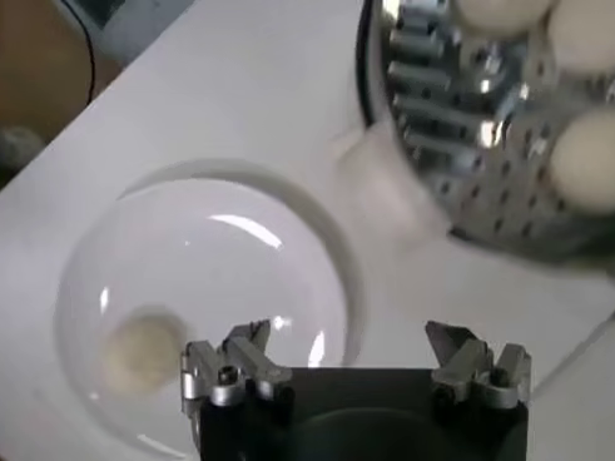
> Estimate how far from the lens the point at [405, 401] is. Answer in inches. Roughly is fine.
6 in
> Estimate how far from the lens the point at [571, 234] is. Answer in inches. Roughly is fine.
13 in
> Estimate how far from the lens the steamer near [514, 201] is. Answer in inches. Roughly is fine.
13 in
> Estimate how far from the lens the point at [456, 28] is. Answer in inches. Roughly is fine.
12 in
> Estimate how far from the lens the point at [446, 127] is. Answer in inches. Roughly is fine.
12 in
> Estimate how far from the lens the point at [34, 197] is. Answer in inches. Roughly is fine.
18 in
